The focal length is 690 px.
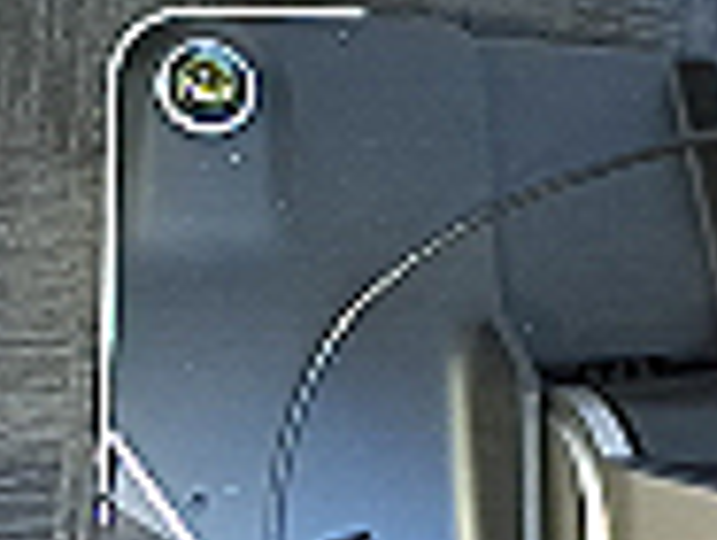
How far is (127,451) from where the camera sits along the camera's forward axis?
38.1cm

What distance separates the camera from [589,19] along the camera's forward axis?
762mm

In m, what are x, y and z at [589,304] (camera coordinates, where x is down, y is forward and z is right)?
(0.024, 0.462, 0.160)

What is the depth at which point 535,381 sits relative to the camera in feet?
1.227

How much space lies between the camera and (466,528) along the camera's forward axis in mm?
388

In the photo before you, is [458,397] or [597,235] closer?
[458,397]

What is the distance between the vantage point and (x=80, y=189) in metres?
0.676

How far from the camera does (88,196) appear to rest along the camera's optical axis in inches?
26.66

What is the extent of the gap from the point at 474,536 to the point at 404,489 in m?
0.047

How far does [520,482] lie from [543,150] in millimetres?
241

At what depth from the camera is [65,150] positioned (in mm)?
676

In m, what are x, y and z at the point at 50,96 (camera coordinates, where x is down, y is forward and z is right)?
(-0.158, 0.675, -0.277)

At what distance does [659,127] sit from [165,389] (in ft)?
1.310

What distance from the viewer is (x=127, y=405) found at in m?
0.385

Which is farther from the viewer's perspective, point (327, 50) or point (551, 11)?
point (551, 11)

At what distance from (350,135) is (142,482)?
9.01 inches

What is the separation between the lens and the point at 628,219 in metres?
0.486

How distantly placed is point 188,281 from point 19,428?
35.2cm

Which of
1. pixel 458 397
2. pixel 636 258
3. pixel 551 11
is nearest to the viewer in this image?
pixel 458 397

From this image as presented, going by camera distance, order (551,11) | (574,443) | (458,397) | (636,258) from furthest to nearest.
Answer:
(551,11) > (636,258) > (458,397) > (574,443)

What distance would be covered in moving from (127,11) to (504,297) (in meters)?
0.469

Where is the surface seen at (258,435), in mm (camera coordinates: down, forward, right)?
(92, 391, -54)
